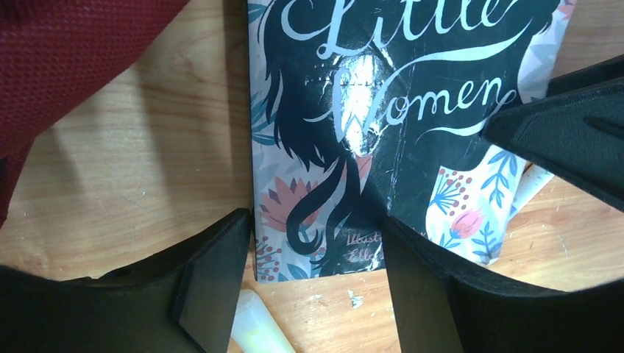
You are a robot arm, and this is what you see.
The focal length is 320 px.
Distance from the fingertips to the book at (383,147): five centimetres.
